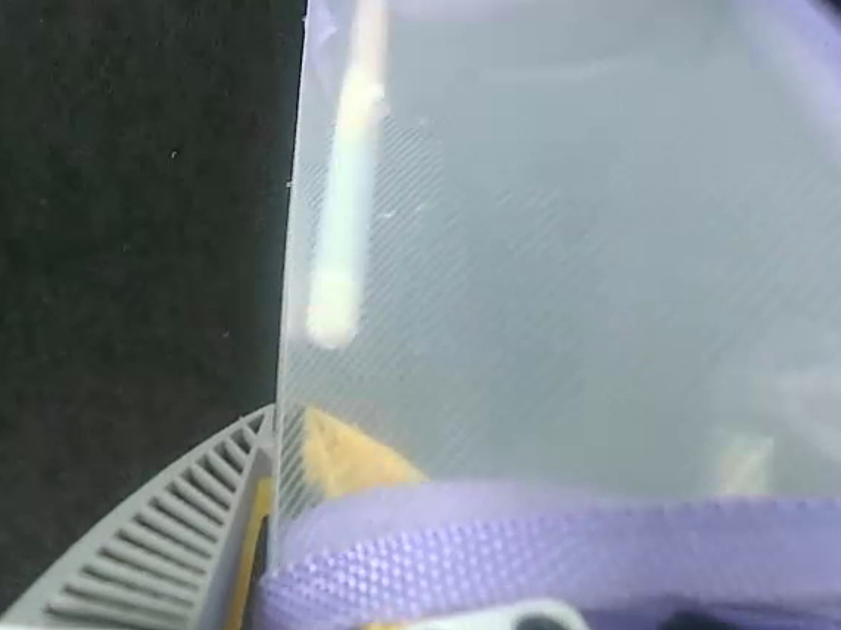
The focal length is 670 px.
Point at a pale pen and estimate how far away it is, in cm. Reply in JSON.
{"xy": [345, 181], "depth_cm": 18.8}
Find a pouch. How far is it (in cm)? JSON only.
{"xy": [520, 270], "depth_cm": 18.6}
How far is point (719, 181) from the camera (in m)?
0.186
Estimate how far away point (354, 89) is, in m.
0.190
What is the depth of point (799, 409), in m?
0.173
